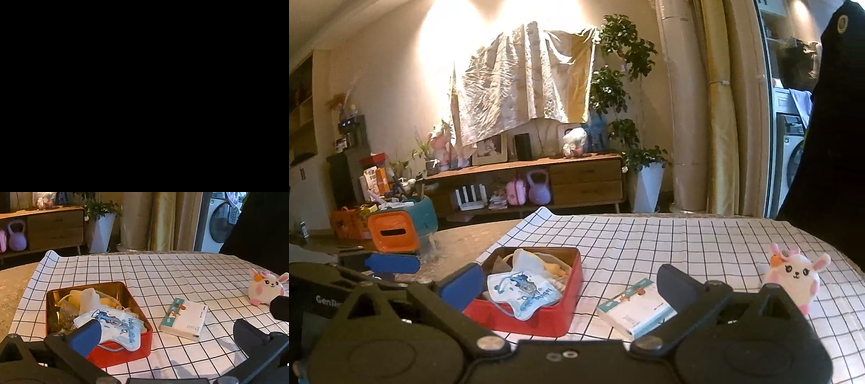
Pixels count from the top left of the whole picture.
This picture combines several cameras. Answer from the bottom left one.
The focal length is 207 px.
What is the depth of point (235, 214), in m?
2.208
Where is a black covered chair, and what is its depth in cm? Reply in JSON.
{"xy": [288, 220], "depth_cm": 82.7}
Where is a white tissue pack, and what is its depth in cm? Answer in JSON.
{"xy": [185, 318], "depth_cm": 43.9}
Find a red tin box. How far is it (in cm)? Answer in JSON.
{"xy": [125, 351], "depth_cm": 32.0}
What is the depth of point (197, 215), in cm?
181.8
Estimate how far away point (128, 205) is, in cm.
183.2
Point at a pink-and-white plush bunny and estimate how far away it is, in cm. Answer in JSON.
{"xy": [266, 288], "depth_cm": 52.5}
